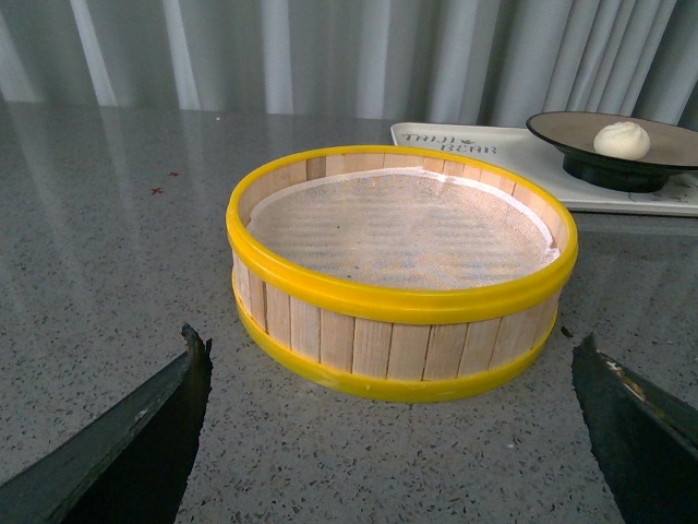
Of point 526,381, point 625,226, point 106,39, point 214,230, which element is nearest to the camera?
point 526,381

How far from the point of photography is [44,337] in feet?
0.83

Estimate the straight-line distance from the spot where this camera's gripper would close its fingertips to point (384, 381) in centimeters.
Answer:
11.9

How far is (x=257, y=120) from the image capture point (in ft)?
2.34

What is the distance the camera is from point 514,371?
23.5 centimetres

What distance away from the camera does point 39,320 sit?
265 mm

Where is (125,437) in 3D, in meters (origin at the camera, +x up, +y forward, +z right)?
(-0.027, 0.068, -0.035)

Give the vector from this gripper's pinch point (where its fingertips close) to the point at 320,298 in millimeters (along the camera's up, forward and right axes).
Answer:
(8, 98, -22)

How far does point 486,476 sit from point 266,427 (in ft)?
0.34

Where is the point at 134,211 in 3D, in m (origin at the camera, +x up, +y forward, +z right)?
(0.053, 0.400, -0.197)

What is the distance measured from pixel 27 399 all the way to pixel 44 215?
234 millimetres

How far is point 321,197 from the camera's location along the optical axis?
14.07 inches

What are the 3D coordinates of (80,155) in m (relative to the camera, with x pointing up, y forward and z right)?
(0.138, 0.526, -0.327)

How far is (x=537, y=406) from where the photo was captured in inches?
8.81

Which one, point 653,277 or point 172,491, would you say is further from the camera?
point 653,277

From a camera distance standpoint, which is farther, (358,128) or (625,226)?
(358,128)

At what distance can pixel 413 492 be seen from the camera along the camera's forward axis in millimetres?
181

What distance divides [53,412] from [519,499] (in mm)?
217

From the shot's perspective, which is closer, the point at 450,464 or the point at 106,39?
the point at 450,464

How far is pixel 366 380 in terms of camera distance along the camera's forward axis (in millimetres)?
216

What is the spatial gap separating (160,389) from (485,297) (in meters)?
0.15

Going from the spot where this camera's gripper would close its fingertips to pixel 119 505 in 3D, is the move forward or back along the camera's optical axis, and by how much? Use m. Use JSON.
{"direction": "back", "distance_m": 0.035}

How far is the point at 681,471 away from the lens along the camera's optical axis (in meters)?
0.07

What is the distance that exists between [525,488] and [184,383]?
16.4 cm

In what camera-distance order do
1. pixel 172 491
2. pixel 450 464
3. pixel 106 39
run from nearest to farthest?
pixel 172 491 → pixel 450 464 → pixel 106 39

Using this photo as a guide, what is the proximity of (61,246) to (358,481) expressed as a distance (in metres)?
0.30

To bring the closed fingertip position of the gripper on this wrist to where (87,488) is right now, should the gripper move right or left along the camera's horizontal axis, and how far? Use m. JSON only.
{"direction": "left", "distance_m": 0.045}
